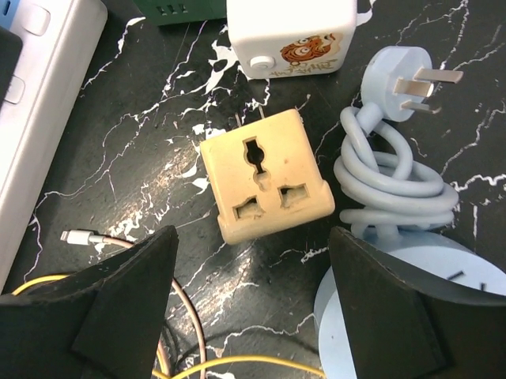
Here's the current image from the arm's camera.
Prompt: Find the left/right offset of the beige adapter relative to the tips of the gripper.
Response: It's 0.7 cm right.

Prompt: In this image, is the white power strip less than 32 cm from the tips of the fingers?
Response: yes

